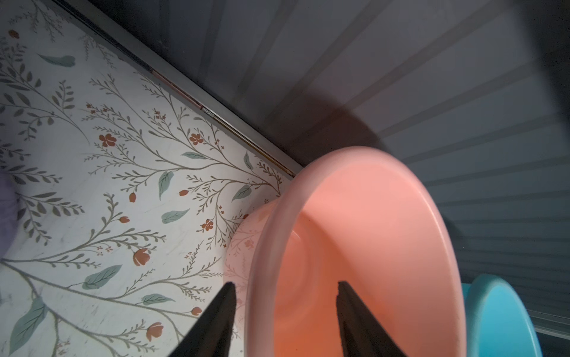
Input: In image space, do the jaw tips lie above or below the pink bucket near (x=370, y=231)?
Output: In the 2D image, the jaw tips are below the pink bucket near (x=370, y=231).
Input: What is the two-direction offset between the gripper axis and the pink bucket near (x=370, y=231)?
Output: Shift 9.3 centimetres to the right and 6.0 centimetres down.
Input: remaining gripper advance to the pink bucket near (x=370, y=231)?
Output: The pink bucket near (x=370, y=231): 10.9 centimetres.
